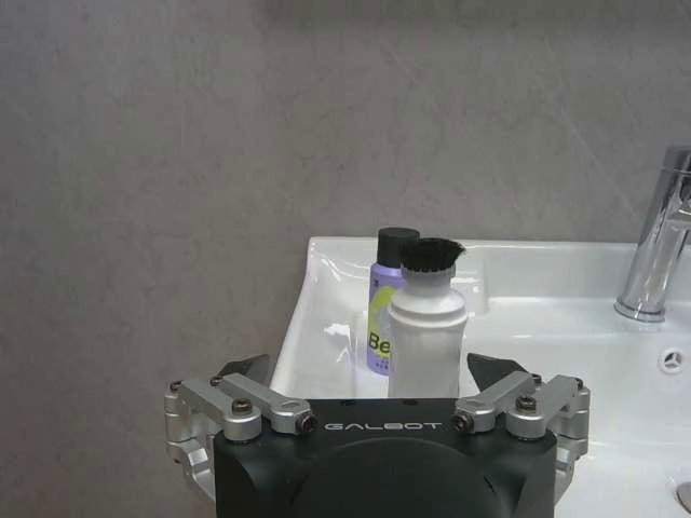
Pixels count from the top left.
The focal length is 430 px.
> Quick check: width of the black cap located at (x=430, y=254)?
Roughly 2.8 cm.
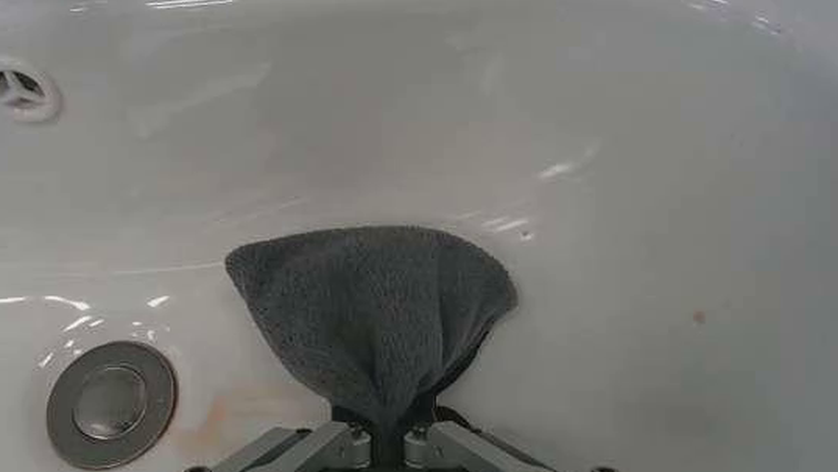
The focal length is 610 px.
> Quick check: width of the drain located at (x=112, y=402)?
Roughly 6.0 cm.
